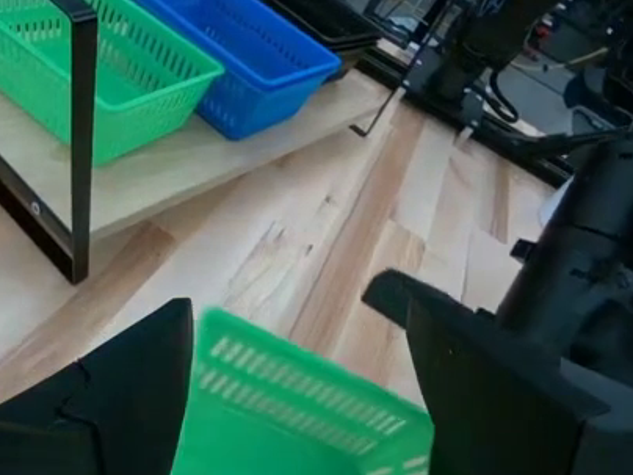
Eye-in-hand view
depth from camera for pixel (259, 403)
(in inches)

11.5 in

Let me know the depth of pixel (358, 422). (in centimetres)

29.4 cm

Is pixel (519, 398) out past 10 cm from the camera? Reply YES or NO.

NO

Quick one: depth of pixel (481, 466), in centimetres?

8.3 cm

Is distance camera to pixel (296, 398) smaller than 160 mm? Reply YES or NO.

NO

